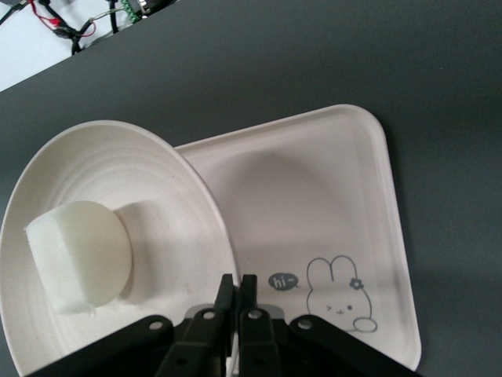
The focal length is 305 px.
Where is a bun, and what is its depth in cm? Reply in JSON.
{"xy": [79, 255], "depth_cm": 17.1}
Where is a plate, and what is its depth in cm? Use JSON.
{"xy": [157, 196], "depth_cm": 20.4}
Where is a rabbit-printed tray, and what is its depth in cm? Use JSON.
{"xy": [330, 204], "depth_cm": 25.4}
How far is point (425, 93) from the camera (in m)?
0.229
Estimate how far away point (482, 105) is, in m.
0.215
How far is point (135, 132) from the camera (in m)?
0.185
